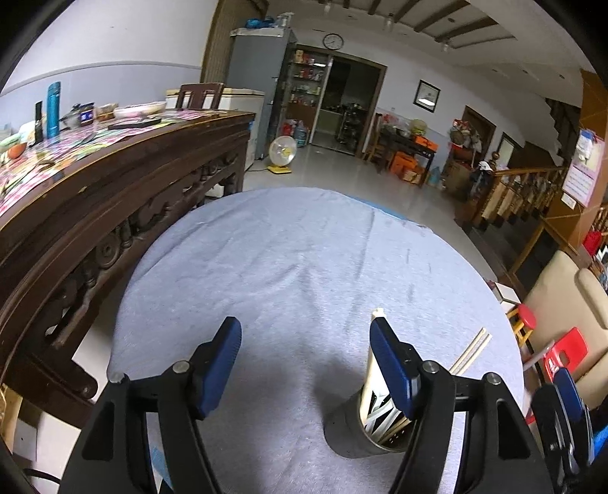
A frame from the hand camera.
Let me check the distance from the cup located at column 353, row 429 to the carved dark wooden sideboard located at column 114, row 198. Round it.
about 0.39 m

Relative to the cup located at column 353, row 429, how far back does the carved dark wooden sideboard located at column 114, row 198 sit? Round it.
about 0.09 m

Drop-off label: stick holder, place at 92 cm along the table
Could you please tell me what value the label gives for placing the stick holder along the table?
92 cm

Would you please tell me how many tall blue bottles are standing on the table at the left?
There is one tall blue bottle.

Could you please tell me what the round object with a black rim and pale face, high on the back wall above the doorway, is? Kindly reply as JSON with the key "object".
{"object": "clock"}

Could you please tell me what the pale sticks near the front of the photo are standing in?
A dark cylindrical container

